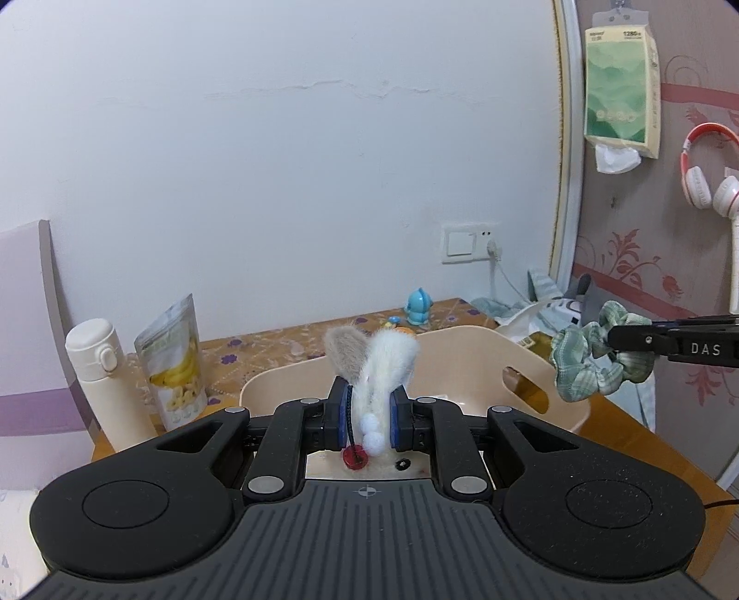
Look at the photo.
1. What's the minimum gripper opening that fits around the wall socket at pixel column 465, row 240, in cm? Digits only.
9
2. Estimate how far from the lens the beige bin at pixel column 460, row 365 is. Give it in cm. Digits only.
43
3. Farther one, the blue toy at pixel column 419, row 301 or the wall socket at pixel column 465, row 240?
wall socket
